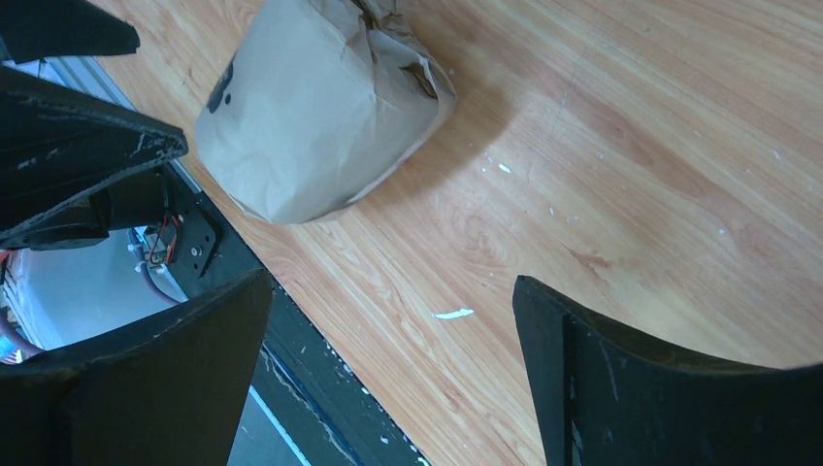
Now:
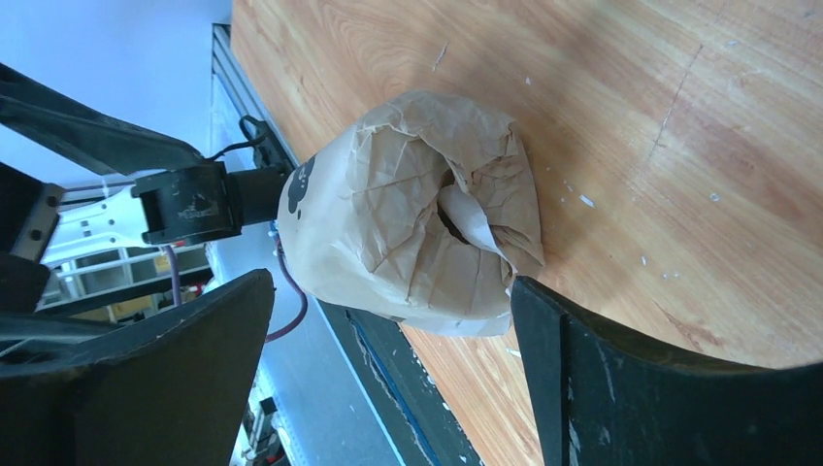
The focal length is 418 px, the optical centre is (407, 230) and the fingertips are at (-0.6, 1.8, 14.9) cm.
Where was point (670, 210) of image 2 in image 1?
[569, 168]
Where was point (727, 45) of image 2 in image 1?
[603, 47]
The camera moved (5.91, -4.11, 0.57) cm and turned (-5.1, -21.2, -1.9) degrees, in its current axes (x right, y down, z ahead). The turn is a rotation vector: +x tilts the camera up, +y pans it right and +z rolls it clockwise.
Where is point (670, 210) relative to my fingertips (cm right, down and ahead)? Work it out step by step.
Same point in image 1: (569, 168)
Lens distortion: small
Without the rotation = (569, 168) rotated by (5.1, 21.2, 1.9) degrees = (798, 117)
Parallax in x = 798 - 670 = 128 px
Pixels from centre = 798 - 407 = 391 px
Depth = (focal length * move right - pixels from centre * move ahead) / parallax = (418 * 5.91 - 391 * 0.57) / 128 = (2470.38 - 222.87) / 128 = 2247.51 / 128 = 17.6 cm
Right of the camera = (x - centre x) * depth / focal length = (670 - 407) * 17.6 / 418 = 11.1 cm
Down from the camera = (y - centre y) * depth / focal length = (210 - 230) * 17.6 / 418 = -0.8 cm
Offset = (right, down, depth) - fingertips = (11.1, -0.8, 17.6) - (-0.6, 1.8, 14.9) = (11.7, -2.6, 2.7) cm
Between the fingers? no
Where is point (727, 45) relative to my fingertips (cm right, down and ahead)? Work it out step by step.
Same point in image 1: (603, 47)
Lens distortion: small
Without the rotation = (603, 47) rotated by (5.1, 21.2, 1.9) degrees = (876, -57)
Parallax in x = 876 - 727 = 149 px
Pixels from centre = 876 - 407 = 469 px
Depth = (focal length * move right - pixels from centre * move ahead) / parallax = (418 * 5.91 - 469 * 0.57) / 149 = (2470.38 - 267.33) / 149 = 2203.05 / 149 = 14.8 cm
Right of the camera ~ 11.5 cm
Down from the camera ~ -6.7 cm
Offset = (right, down, depth) - fingertips = (11.5, -6.7, 14.8) - (-0.6, 1.8, 14.9) = (12.1, -8.5, -0.1) cm
Between the fingers? no
